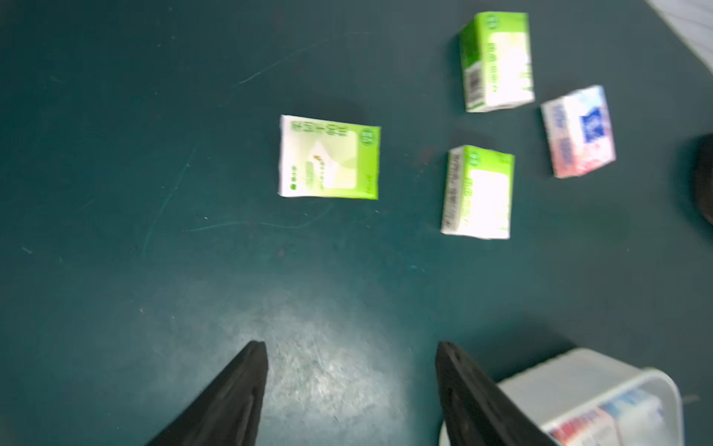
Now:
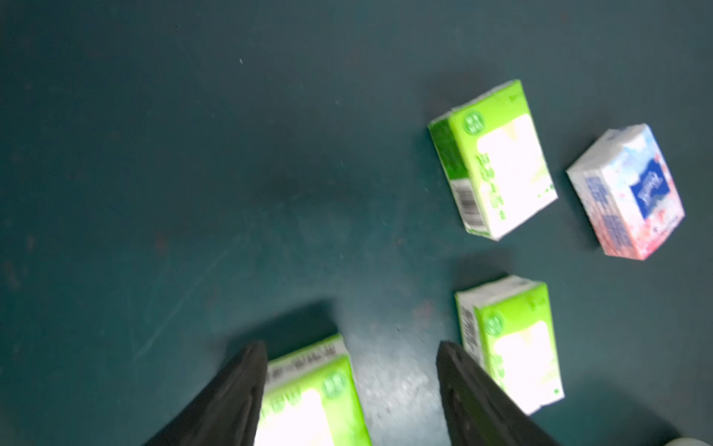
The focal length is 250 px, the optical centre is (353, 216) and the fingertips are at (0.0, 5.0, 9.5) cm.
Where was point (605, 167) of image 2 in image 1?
[567, 97]
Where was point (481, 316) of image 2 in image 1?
[466, 151]
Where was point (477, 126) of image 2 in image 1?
[494, 24]
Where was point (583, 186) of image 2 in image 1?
[549, 115]
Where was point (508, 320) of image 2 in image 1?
[484, 160]
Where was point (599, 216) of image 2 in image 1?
[555, 140]
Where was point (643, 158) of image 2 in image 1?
[592, 104]
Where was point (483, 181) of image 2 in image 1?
[488, 62]
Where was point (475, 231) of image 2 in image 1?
[474, 105]
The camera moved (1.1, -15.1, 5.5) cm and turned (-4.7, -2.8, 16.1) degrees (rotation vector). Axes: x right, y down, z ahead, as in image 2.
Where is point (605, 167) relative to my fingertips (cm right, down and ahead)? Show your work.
In image 1: (567, 97)
Lens distortion: small
Without the rotation = (567, 97) rotated by (4.7, 2.8, -16.1) degrees = (552, 2)
Parallax in y = 2 - 167 = -165 px
Pixels from centre = 2 - 216 = -214 px
Depth = (focal length · move down - pixels from centre · move ahead) / parallax = (250 · (-15.1) - (-214) · 5.5) / (-165) = (-3775 - (-1177)) / (-165) = -2598 / (-165) = 15.7 cm
Right of the camera = (x - centre x) · depth / focal length = (605 - 353) · 15.7 / 250 = 15.8 cm
Down from the camera = (y - centre y) · depth / focal length = (167 - 216) · 15.7 / 250 = -3.1 cm
From the fingertips = (right, down, depth) - fingertips = (15.8, -3.1, 15.7) - (0.0, 5.0, 9.5) = (15.8, -8.1, 6.2) cm
Between the fingers? no
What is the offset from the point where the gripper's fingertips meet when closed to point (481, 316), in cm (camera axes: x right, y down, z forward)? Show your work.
In image 1: (466, 151)
Lens distortion: small
Without the rotation = (466, 151) rotated by (4.7, 2.8, -16.1) degrees = (458, 95)
Parallax in y = 95 - 316 = -221 px
Pixels from centre = 95 - 216 = -121 px
Depth = (focal length · move down - pixels from centre · move ahead) / parallax = (250 · (-15.1) - (-121) · 5.5) / (-221) = (-3775 - (-665.5)) / (-221) = -3109.5 / (-221) = 14.1 cm
Right of the camera ≈ 7.2 cm
Down from the camera ≈ 5.3 cm
From the fingertips = (right, down, depth) - fingertips = (7.2, 5.3, 14.1) - (0.0, 5.0, 9.5) = (7.2, 0.3, 4.6) cm
Between the fingers? no
